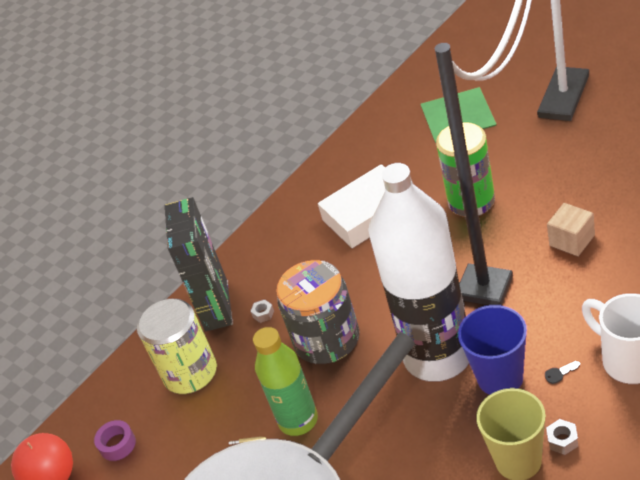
Relative to the camera, the nut near (559, 430) sits at a depth of 4.4 feet.
From the cup near (495, 339) to the spot at (201, 139) it is 6.8 feet.
The spot at (201, 139) lies at roughly 11.0 feet from the camera.
The depth at the box near (354, 207) is 5.3 feet.
Between the spot at (488, 80) and the cup near (495, 339), the lens is nearest to the cup near (495, 339).
The key near (559, 373) has a depth from the camera of 4.6 feet.
